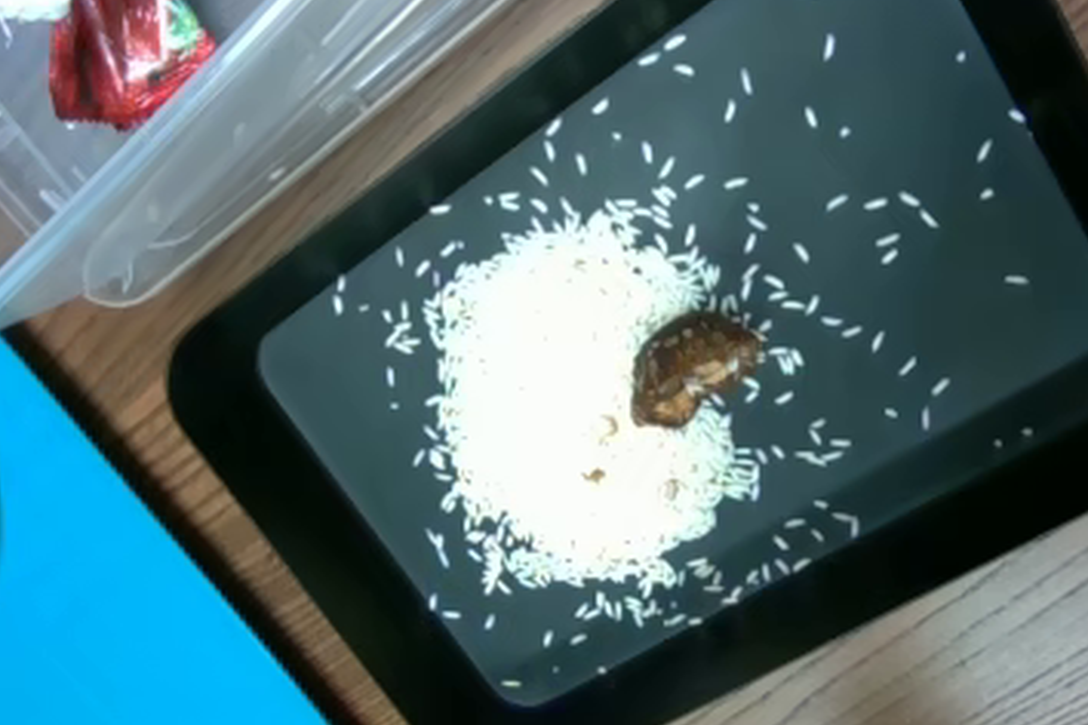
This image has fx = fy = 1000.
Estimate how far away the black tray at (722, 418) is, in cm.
30.9
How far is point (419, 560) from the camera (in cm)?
35.9
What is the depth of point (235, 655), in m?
0.386
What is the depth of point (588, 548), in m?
0.347
